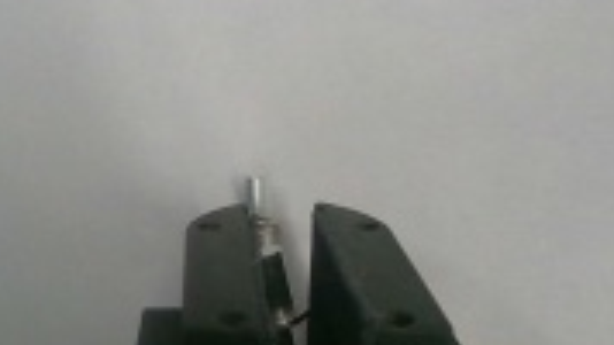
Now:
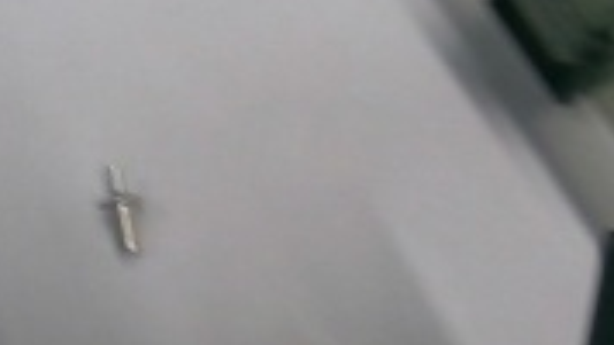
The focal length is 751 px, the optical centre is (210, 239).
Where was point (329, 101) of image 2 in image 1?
[522, 125]
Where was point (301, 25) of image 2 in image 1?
[498, 23]
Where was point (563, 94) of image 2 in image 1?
out of view
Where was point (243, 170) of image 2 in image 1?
[405, 197]
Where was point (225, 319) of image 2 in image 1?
out of view
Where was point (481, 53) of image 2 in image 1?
out of view
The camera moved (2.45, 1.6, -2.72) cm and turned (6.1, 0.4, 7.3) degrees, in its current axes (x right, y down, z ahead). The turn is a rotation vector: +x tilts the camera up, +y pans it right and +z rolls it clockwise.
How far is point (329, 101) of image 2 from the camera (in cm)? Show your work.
Same point in image 1: (522, 125)
Lens distortion: small
With the camera's turn undone = (522, 125) rotated by (-6.1, -0.4, -7.3) degrees = (500, 168)
Shift in x = 500 - 329 = 171 px
Pixels from centre = 500 - 210 = 290 px
Depth = (focal length * move right - pixels from centre * move ahead) / shift = (751 * 2.45 - 290 * (-2.72)) / 171 = (1839.95 - (-788.8)) / 171 = 2628.75 / 171 = 15.4 cm
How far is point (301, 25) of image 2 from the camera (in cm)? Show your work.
Same point in image 1: (498, 23)
Lens distortion: small
With the camera's turn undone = (498, 23) rotated by (-6.1, -0.4, -7.3) degrees = (461, 74)
Shift in x = 461 - 301 = 160 px
Pixels from centre = 461 - 210 = 251 px
Depth = (focal length * move right - pixels from centre * move ahead) / shift = (751 * 2.45 - 251 * (-2.72)) / 160 = (1839.95 - (-682.72)) / 160 = 2522.67 / 160 = 15.8 cm
